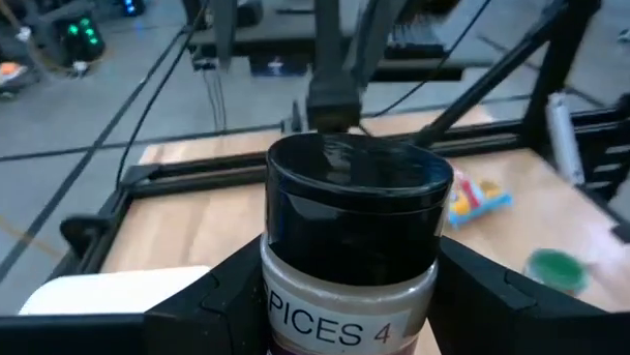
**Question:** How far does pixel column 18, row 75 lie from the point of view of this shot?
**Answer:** 3296 millimetres

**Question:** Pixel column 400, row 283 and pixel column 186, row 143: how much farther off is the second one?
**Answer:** 629 millimetres

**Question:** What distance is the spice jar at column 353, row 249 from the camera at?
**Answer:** 67 millimetres

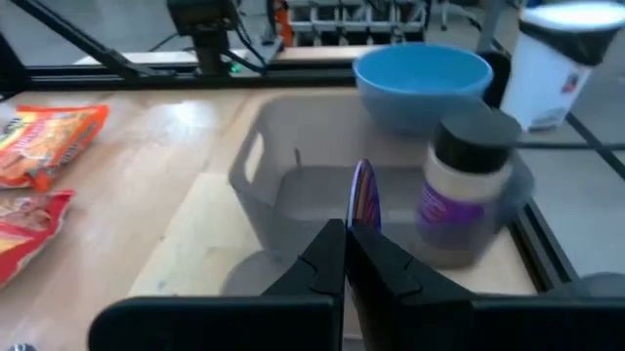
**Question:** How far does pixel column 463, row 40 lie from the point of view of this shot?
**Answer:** 2880 millimetres

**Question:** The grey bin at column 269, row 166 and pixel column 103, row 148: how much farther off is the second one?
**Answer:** 104 millimetres

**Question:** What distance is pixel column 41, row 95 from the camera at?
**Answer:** 542 millimetres

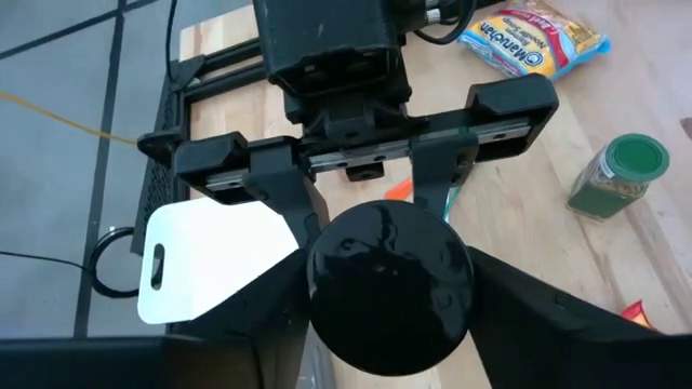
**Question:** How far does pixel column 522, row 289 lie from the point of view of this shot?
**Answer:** 75 millimetres

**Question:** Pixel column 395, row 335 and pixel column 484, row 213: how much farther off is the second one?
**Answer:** 320 millimetres

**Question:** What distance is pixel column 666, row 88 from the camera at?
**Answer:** 404 millimetres

